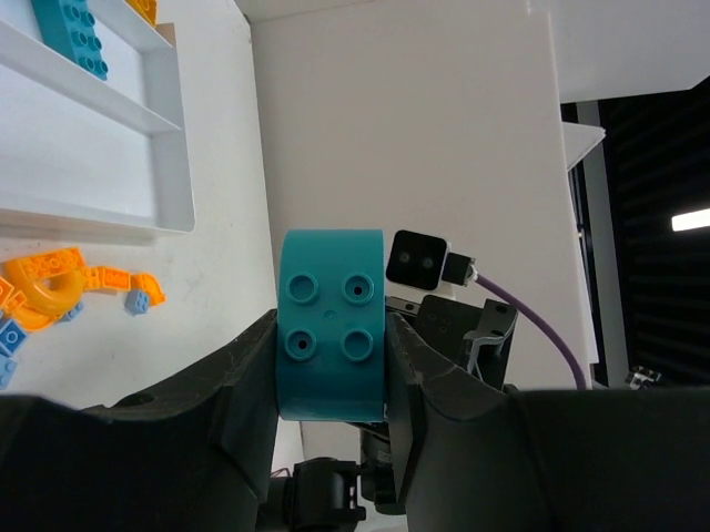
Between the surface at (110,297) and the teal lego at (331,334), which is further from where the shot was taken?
The surface at (110,297).
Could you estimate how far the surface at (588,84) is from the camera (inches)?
48.7 in.
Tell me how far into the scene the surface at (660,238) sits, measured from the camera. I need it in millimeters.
3139 mm.
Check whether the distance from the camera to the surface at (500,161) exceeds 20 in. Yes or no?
Yes.
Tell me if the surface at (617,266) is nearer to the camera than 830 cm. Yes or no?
Yes.
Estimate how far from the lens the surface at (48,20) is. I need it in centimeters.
28.8 cm.
